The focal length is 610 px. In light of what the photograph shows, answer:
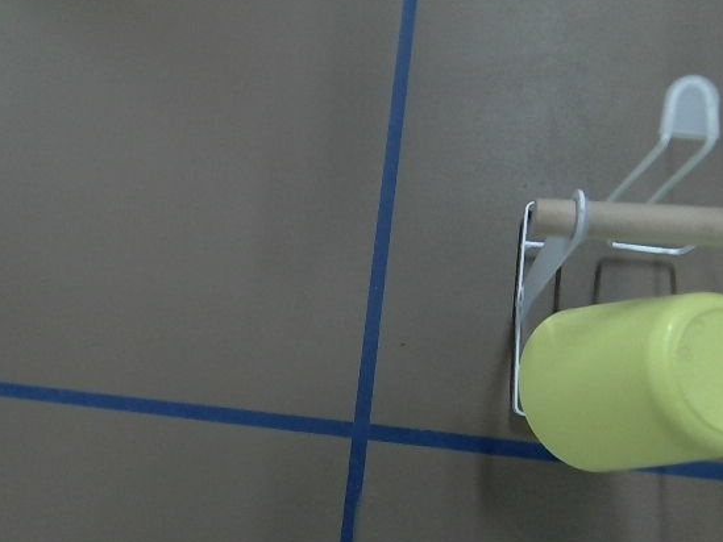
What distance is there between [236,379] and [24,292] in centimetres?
17.4

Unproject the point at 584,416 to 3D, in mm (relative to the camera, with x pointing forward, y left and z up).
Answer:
(243, -89, -58)

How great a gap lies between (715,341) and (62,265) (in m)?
0.407

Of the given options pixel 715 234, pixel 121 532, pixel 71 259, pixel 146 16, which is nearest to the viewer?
pixel 715 234

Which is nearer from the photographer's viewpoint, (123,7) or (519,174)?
(519,174)

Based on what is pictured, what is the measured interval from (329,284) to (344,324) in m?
0.029

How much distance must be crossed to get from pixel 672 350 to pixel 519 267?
0.578 ft

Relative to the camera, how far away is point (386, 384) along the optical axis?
15.08 inches

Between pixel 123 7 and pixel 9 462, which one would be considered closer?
pixel 9 462

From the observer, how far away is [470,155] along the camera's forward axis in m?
0.410

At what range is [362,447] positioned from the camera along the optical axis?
376mm

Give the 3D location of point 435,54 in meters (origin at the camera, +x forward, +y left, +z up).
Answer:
(0.431, -0.052, 0.152)

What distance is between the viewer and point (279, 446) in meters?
0.384

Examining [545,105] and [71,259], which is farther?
[71,259]

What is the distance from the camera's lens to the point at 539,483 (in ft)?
1.169

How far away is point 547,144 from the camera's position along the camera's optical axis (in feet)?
1.326

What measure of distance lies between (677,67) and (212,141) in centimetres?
32.0

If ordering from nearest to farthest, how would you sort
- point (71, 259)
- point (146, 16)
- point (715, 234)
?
1. point (715, 234)
2. point (71, 259)
3. point (146, 16)

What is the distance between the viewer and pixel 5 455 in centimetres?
41.0

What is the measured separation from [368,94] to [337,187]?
72mm

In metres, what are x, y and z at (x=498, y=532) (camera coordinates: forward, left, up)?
(0.353, -0.080, -0.153)

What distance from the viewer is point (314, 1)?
456 millimetres

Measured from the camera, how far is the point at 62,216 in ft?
1.464
